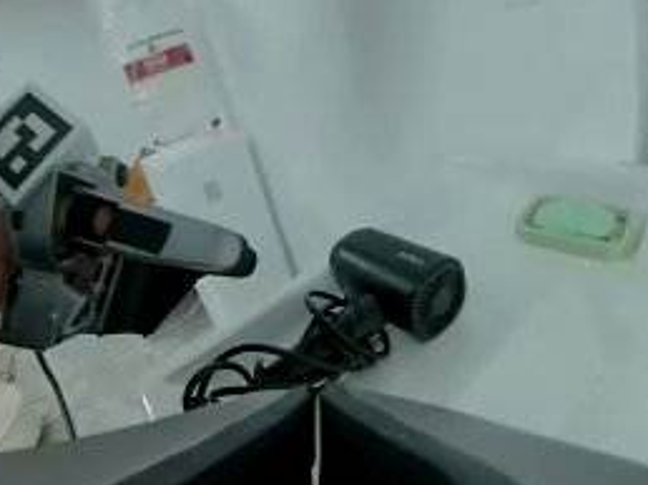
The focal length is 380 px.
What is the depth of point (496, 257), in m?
0.382
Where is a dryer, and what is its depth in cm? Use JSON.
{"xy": [400, 282], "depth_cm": 30.4}
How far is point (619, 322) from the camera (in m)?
0.263
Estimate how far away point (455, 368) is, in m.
0.282
